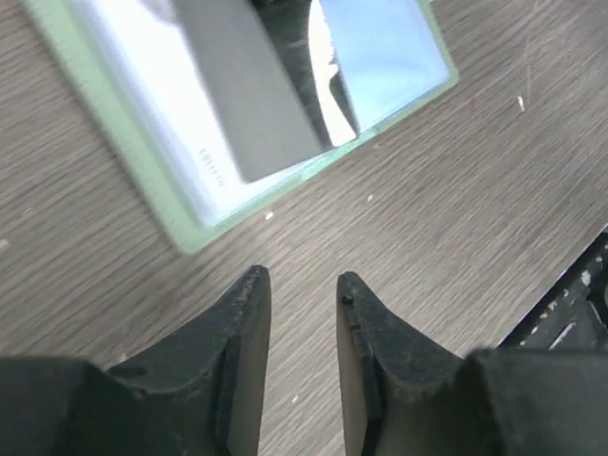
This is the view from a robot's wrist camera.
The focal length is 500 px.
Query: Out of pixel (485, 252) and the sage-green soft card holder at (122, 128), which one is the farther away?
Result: Pixel (485, 252).
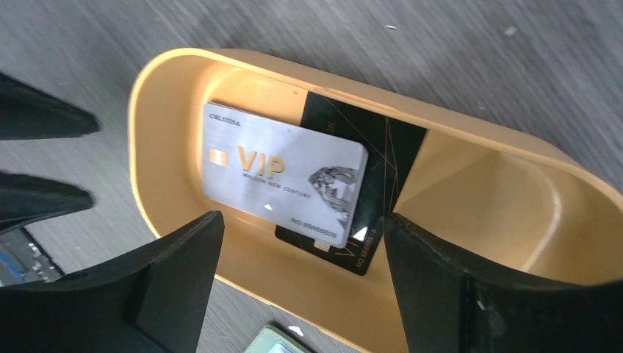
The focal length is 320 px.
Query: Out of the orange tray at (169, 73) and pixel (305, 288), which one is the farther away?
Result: Pixel (305, 288).
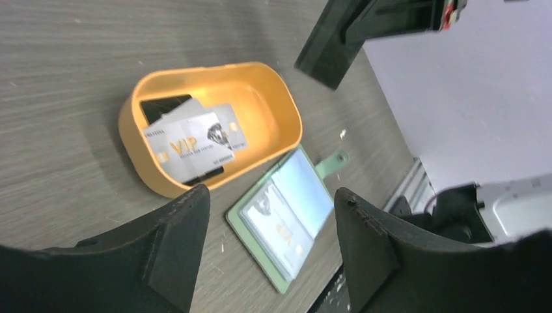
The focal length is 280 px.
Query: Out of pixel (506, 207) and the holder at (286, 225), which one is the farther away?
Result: Pixel (506, 207).
